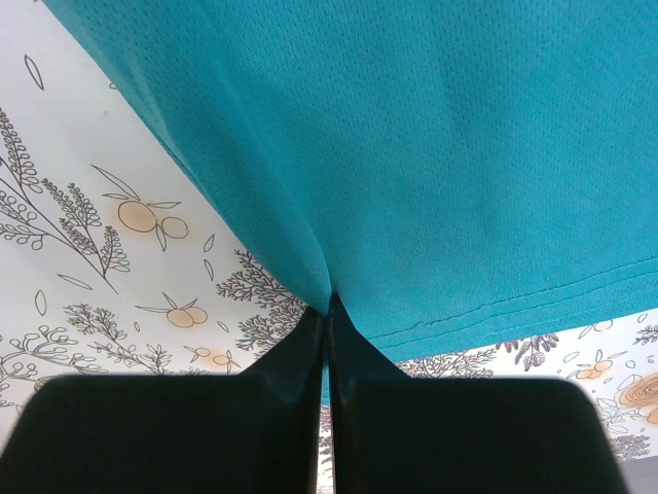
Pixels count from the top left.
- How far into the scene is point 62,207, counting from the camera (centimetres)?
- 11.5 cm
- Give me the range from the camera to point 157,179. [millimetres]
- 111 mm
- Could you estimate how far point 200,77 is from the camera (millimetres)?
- 93 mm
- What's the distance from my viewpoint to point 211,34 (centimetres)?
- 8.9 cm
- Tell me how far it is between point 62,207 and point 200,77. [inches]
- 2.3 in
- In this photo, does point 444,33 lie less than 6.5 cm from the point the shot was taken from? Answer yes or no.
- no
